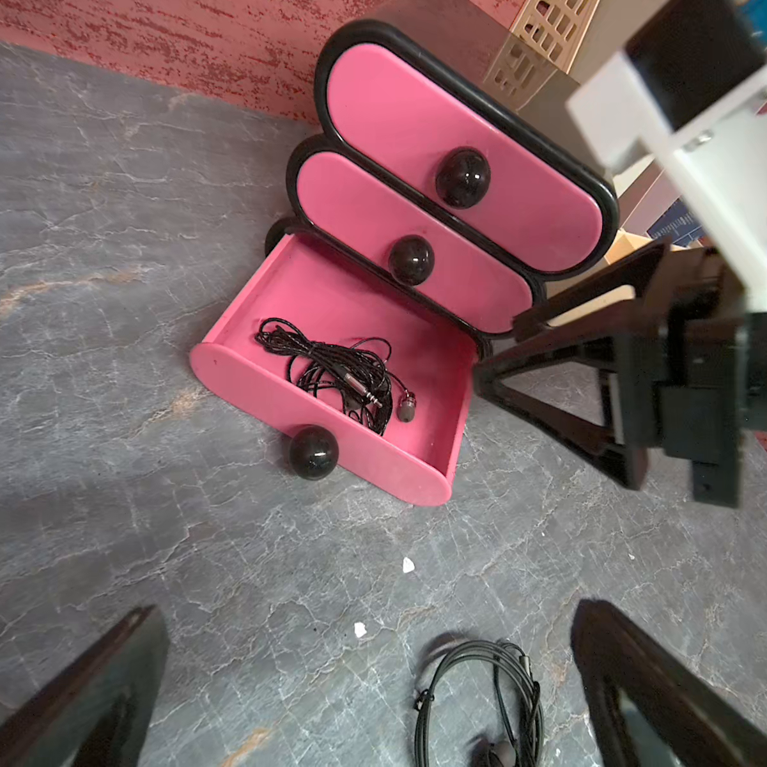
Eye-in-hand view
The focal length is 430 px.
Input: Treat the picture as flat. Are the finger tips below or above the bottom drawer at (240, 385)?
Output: Below
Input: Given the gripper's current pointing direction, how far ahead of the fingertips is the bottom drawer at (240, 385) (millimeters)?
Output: 168 millimeters
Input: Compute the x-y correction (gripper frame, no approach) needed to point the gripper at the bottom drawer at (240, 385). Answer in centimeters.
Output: Left: 7.8 centimeters, down: 3.2 centimeters
